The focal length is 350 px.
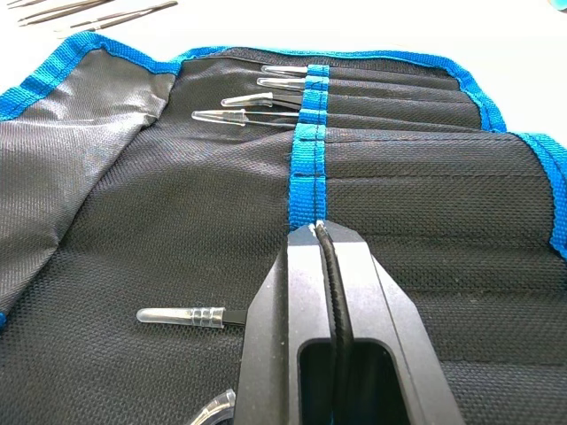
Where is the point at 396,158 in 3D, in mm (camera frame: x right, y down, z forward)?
(41, -19, 125)

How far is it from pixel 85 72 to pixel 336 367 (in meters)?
0.189

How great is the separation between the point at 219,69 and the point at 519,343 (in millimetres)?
188

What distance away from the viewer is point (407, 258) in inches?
4.15

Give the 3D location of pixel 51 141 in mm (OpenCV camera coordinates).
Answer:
(-88, -27, 132)

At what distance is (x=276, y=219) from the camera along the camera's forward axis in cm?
11.7

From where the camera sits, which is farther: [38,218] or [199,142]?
[199,142]

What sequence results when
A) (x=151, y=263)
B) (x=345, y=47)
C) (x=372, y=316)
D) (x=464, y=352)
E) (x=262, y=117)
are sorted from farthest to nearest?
(x=345, y=47) > (x=262, y=117) > (x=151, y=263) > (x=464, y=352) > (x=372, y=316)

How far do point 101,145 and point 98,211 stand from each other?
3.2 centimetres

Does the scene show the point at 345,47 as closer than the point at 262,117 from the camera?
No

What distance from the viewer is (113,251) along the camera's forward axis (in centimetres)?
11.5

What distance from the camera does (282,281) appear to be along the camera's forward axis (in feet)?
0.246

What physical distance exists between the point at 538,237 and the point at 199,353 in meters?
0.109

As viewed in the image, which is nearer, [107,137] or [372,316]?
[372,316]

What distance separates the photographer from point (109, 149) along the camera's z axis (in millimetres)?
143

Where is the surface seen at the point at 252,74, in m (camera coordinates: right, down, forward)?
(-0.017, -0.077, 0.196)

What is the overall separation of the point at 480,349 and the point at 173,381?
0.081m

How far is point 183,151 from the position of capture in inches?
5.75

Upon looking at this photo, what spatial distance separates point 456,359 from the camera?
0.090 meters

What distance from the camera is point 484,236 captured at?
0.111 m

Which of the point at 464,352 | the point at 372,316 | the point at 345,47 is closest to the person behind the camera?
the point at 372,316

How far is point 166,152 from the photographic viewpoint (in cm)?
14.6

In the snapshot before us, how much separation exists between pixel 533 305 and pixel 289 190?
0.081 meters
